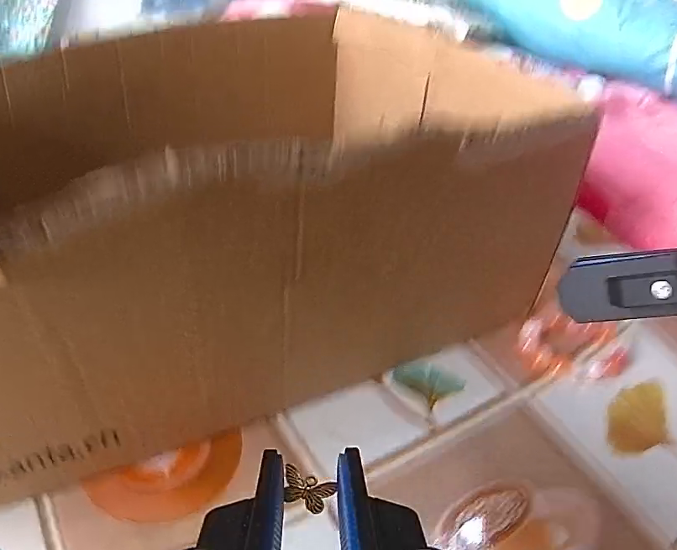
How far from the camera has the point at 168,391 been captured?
15.7cm

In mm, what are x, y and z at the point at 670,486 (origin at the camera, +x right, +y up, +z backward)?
(146, -86, -176)

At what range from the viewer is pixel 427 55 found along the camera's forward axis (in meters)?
0.26

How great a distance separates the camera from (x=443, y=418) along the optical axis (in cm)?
20.2

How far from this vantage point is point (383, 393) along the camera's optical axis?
21.1 cm

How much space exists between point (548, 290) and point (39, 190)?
31.6cm

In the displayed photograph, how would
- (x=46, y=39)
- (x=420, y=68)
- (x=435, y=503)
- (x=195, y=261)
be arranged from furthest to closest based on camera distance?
(x=46, y=39) > (x=420, y=68) > (x=435, y=503) > (x=195, y=261)

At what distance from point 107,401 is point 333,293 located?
0.08m

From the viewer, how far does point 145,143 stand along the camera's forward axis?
0.32 meters

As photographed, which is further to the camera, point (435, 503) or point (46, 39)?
point (46, 39)

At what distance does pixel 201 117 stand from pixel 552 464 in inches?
11.51

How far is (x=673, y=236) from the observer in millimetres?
299

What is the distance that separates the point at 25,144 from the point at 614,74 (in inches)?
26.66

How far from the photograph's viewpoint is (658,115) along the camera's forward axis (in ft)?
1.64

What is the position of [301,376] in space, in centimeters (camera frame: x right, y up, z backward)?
(-1.4, -3.7, -18.7)

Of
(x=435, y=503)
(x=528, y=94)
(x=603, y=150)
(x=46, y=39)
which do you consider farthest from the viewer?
(x=46, y=39)

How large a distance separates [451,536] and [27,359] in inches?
5.84

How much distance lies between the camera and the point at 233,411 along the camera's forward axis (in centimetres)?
18.0

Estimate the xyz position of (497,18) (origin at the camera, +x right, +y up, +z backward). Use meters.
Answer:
(0.239, 0.390, -0.682)

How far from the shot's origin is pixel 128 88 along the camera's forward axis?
0.963 ft

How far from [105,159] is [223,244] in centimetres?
22.4

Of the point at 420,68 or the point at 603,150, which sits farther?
the point at 603,150

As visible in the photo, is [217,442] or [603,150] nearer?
[217,442]
